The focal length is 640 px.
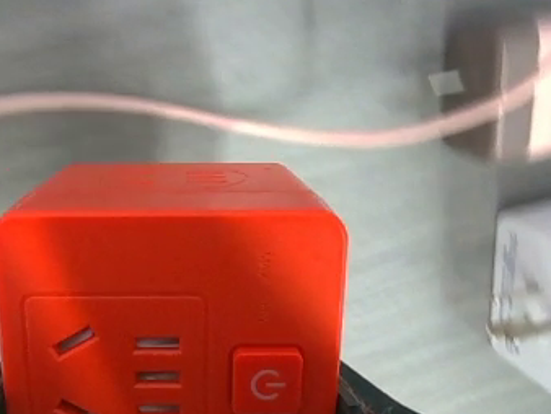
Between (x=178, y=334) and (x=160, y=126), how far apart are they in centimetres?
10.8

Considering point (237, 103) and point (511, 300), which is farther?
point (511, 300)

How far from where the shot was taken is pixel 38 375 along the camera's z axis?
10.1 cm

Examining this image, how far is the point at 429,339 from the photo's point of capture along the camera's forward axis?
0.26m

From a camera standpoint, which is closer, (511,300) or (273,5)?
(273,5)

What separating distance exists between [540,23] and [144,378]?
0.16 m

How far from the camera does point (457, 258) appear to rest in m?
0.25

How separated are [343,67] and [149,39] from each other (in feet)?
0.20

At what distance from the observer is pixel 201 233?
9.9cm

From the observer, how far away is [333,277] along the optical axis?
0.10m

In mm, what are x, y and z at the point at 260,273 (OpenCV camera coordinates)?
(-3, 11, 102)

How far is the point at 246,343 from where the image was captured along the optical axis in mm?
104

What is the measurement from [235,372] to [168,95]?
11.4 centimetres

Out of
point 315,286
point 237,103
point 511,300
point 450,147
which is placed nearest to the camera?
point 315,286

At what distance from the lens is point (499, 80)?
0.670 feet

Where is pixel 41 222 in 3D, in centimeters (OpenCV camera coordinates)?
(-3.6, 0.2, 9.6)

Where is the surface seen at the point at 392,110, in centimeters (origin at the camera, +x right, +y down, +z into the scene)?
(3.8, -3.2, 22.4)

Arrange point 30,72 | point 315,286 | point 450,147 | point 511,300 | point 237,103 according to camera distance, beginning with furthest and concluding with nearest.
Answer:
point 511,300 → point 450,147 → point 237,103 → point 30,72 → point 315,286

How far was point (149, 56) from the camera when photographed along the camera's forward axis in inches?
7.49

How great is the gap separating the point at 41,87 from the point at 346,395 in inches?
4.98

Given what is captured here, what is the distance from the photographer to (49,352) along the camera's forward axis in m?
0.10

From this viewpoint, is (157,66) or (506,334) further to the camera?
(506,334)

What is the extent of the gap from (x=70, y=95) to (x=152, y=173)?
62 mm
